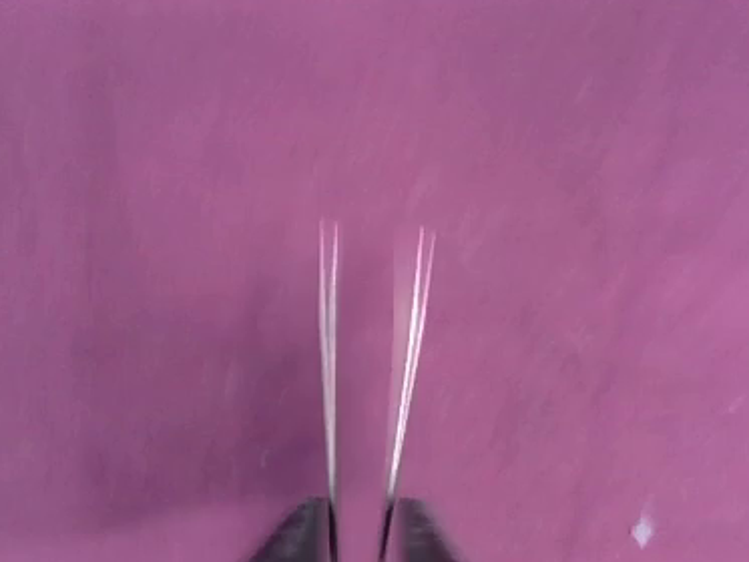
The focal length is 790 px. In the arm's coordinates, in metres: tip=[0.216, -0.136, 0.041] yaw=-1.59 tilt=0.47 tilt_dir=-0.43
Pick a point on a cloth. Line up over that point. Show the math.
Cloth: at (713, 193)
Going straight down, the gripper lands at: (342, 438)
Error right in the picture ≈ 0.083 m
Error up in the picture ≈ 0.052 m
Picture right, in the arm's axes = (cos(yaw), sin(yaw)) = (cos(-1.59), sin(-1.59)) = (-0.019, -1.000)
Picture up, in the arm's axes = (-sin(yaw), cos(yaw)) = (1.000, -0.019)
Move = error right × picture right + error up × picture up = 0.083 × (-0.019, -1.000) + 0.052 × (1.000, -0.019) = (0.050, -0.084) m
Goal = tip + move = (0.216, -0.136) + (0.050, -0.084) = (0.266, -0.220) m
Distance to move = √(0.050² + (-0.084)²) = 0.098 m
Lined up before moving (within 0.02 m)? 0.098 ≥ 0.02, so no
